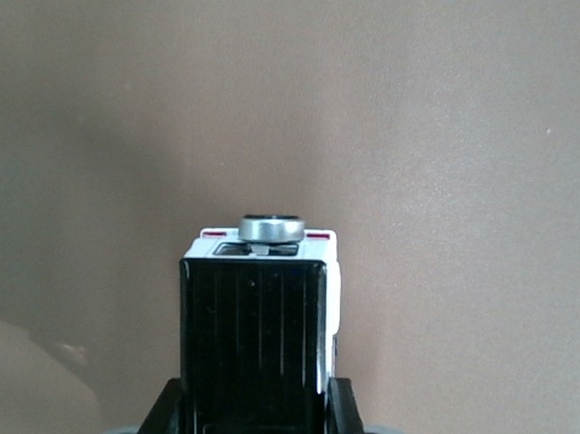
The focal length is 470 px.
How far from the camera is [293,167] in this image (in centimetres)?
18.0

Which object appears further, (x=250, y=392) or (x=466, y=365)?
(x=466, y=365)

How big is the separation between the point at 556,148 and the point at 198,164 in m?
0.135

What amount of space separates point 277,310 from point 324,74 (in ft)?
0.311

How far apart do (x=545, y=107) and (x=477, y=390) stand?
0.110m

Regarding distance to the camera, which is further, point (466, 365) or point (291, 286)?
point (466, 365)

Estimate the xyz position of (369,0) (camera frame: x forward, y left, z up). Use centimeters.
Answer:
(17.6, -3.0, 8.1)

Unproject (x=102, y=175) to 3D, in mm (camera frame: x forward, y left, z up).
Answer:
(184, 74, 16)

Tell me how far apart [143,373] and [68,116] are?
0.106 meters

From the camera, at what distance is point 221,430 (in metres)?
0.132

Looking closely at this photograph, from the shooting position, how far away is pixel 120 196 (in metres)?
0.184

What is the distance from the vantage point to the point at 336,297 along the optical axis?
0.163 m

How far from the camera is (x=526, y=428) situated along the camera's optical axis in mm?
179

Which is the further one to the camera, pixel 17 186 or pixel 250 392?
pixel 17 186

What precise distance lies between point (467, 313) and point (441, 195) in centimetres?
4.6

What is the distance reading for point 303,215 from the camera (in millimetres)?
181

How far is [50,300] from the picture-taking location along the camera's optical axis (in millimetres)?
187

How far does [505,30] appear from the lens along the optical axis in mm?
174

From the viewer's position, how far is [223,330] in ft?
0.432

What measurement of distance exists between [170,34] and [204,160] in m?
0.050

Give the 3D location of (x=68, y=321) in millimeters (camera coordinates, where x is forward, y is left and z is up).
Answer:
(187, 89, -42)
